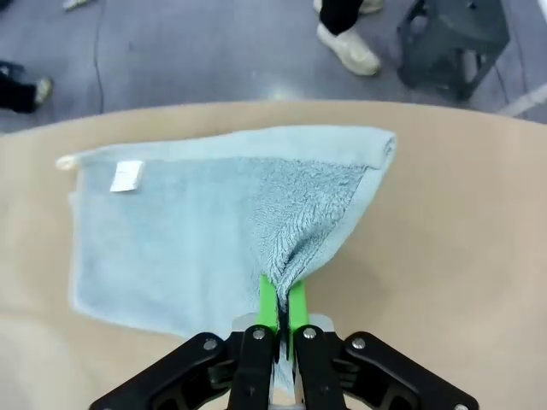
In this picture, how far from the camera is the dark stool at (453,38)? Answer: 74.3 centimetres
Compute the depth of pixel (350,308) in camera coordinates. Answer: 27.3 centimetres
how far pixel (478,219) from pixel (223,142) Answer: 25.5 centimetres
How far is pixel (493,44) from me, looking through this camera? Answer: 69.3 centimetres
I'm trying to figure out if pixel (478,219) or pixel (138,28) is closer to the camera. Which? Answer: pixel (478,219)
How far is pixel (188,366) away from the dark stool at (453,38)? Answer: 105.8 centimetres
